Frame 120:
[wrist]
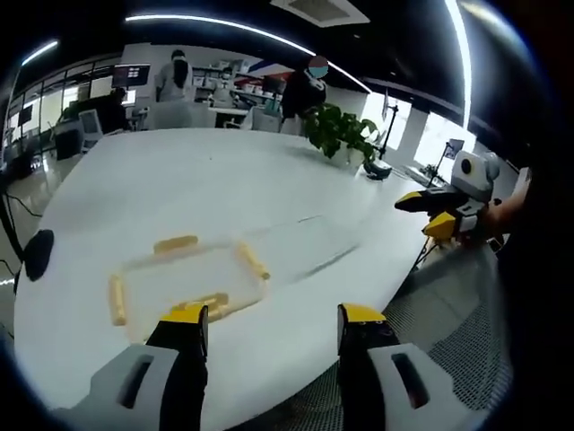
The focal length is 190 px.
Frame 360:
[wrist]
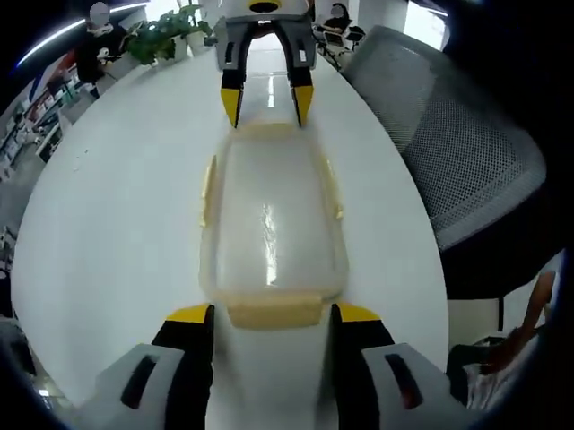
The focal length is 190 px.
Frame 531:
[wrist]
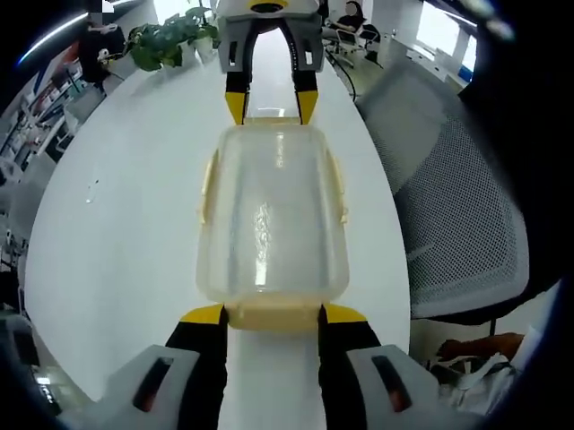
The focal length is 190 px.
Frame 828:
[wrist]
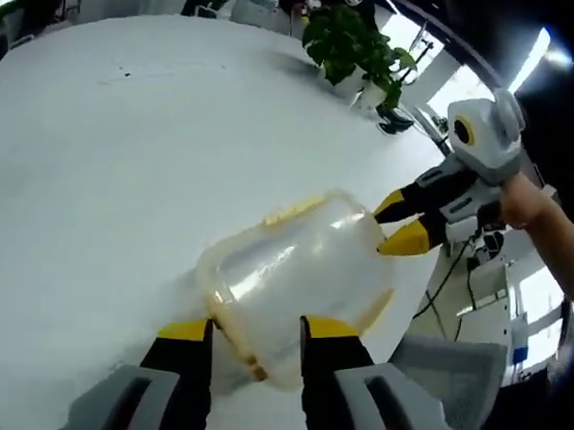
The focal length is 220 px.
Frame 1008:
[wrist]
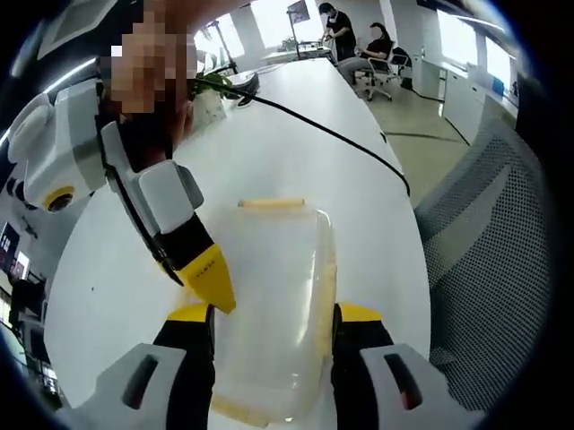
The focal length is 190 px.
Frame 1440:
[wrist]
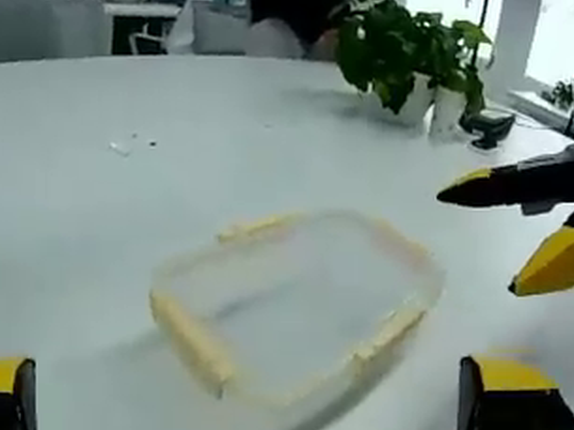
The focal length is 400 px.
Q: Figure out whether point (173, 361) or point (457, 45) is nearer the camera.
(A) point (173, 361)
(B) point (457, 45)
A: A
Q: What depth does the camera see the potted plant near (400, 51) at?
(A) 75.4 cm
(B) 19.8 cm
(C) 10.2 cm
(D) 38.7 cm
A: A
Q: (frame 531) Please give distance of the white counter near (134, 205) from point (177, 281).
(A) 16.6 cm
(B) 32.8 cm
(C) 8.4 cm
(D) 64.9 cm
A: A
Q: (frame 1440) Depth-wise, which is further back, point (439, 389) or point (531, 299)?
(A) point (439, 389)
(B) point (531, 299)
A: B
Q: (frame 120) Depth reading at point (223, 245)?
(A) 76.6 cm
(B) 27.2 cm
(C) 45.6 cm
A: B
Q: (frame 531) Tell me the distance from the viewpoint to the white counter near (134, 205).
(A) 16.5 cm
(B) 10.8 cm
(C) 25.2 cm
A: C
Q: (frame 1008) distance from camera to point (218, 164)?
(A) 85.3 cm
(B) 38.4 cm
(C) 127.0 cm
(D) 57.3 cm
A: B
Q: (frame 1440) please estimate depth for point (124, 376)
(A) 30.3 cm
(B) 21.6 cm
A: B
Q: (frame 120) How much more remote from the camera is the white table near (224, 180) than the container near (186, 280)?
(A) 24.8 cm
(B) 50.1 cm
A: A
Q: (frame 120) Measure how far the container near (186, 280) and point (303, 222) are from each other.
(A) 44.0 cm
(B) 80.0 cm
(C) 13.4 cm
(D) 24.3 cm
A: D
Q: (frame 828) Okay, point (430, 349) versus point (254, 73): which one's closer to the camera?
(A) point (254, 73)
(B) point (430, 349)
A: B
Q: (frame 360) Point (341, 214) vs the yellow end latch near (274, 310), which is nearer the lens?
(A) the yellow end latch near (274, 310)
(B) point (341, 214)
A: A
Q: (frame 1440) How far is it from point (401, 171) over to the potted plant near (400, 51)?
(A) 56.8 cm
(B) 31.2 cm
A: B
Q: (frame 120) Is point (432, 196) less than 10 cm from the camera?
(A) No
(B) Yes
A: A
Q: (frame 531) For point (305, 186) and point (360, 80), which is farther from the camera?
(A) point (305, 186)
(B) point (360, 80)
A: B
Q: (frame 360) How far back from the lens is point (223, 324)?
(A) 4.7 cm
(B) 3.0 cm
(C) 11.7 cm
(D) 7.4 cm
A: C
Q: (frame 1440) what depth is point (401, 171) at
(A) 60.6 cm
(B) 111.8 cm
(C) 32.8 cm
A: A
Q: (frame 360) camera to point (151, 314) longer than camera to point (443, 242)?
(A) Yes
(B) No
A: B
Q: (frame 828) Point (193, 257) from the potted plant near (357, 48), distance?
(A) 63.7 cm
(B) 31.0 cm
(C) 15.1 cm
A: A
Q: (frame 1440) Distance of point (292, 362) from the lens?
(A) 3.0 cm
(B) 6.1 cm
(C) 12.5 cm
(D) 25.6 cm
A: D
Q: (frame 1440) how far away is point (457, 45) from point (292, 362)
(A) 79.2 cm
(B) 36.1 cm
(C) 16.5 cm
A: A
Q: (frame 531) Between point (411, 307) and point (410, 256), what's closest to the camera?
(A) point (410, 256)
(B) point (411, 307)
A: B
